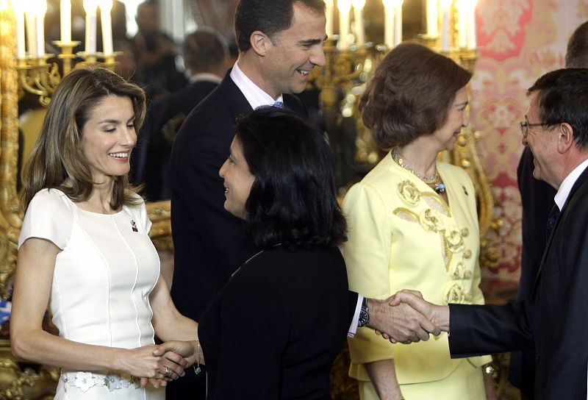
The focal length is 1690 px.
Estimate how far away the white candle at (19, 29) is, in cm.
744.5
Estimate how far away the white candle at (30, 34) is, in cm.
755.9
